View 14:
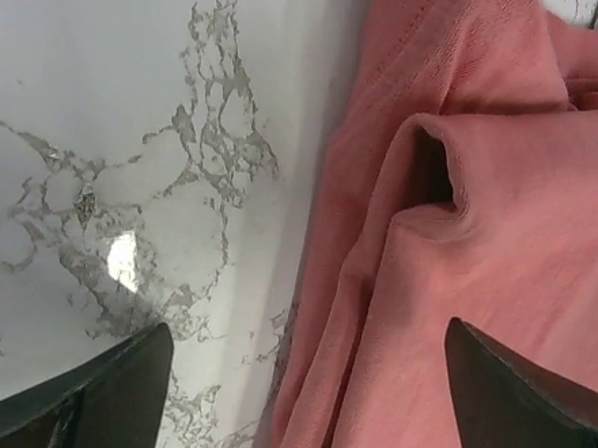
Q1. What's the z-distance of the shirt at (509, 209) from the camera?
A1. 133 mm

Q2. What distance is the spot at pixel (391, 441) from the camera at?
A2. 180 mm

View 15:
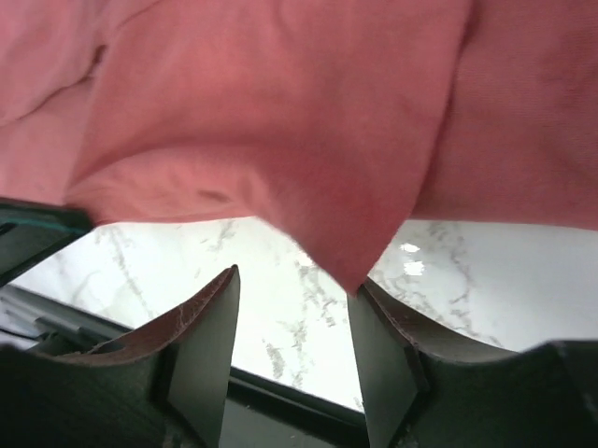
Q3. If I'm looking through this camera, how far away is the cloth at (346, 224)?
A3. 134 mm

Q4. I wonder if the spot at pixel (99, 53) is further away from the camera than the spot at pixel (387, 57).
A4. yes

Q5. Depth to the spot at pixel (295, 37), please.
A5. 139 mm

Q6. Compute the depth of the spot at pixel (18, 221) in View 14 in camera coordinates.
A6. 117 mm

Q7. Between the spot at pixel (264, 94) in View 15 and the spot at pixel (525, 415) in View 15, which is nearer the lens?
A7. the spot at pixel (525, 415) in View 15

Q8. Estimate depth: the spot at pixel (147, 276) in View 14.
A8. 141 mm

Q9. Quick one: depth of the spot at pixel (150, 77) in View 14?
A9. 121 mm

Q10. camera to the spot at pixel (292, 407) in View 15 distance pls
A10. 261 mm

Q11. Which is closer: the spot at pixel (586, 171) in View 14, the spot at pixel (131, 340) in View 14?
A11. the spot at pixel (131, 340) in View 14

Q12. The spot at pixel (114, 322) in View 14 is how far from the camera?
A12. 141 mm

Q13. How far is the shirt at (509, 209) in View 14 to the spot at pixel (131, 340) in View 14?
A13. 98 mm

